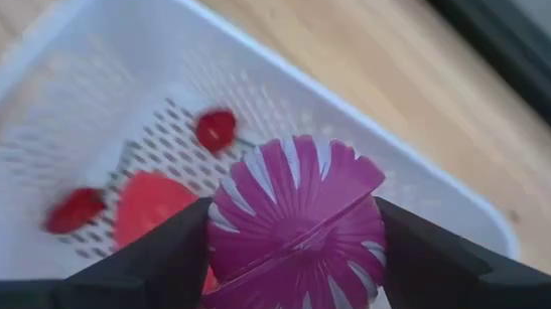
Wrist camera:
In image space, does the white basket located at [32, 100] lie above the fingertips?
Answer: yes
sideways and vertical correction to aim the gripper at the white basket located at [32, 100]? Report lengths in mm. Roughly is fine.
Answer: 101 to the left, then 30 up
